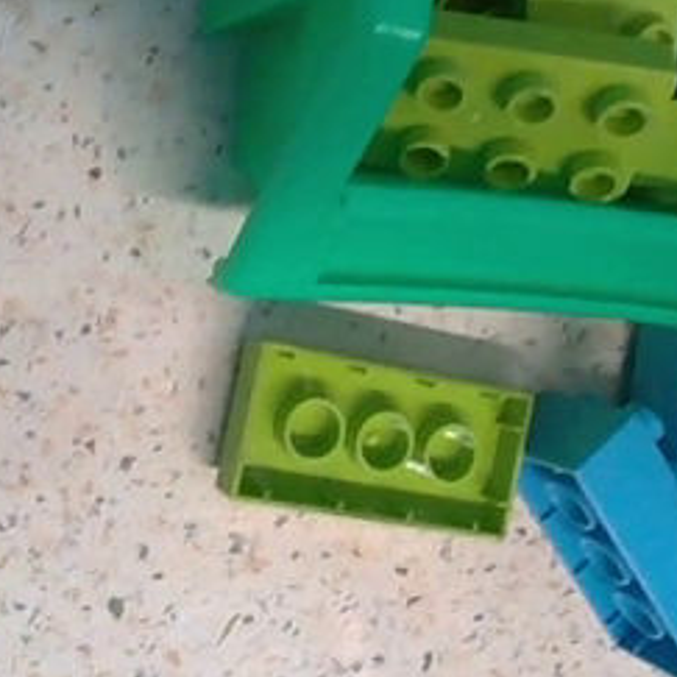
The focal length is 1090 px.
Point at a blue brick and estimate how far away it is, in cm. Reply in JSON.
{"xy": [603, 491], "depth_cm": 21.6}
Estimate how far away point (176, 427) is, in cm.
21.9
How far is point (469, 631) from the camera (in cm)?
24.2
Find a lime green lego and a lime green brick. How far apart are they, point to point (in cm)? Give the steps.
Lime green lego: at (330, 430), depth ≈ 22.0 cm
Lime green brick: at (511, 107), depth ≈ 19.3 cm
Difference in the image plane ≈ 6.9 cm
Depth difference = 22.0 - 19.3 = 2.7 cm
Total distance = √(difference in the image plane² + depth difference²) = √(6.9² + 2.7²) = 7.4 cm
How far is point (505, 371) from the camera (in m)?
0.245
